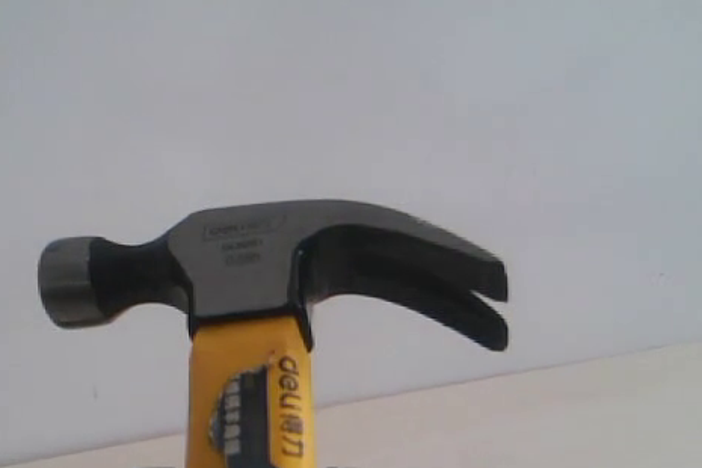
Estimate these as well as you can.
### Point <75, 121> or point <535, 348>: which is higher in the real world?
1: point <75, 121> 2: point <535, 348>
1

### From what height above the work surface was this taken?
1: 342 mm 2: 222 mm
1

